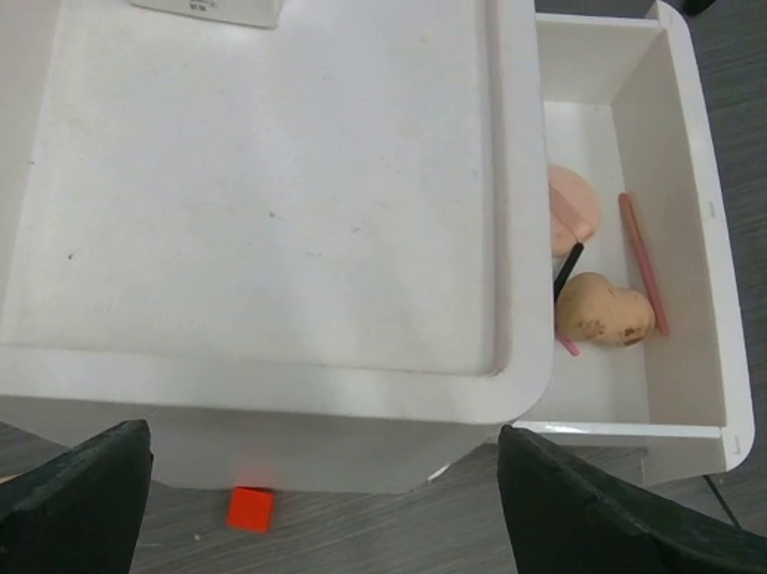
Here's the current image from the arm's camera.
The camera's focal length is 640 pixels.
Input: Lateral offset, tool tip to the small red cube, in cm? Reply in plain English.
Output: I'd say 4.8 cm left.
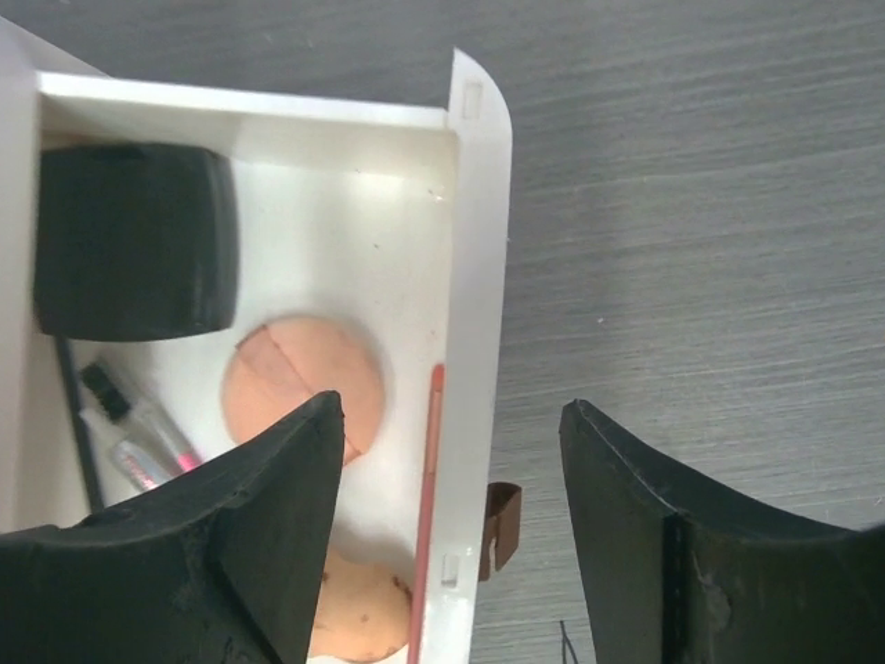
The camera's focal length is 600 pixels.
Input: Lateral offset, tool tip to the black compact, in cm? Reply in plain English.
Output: I'd say 10.4 cm left.
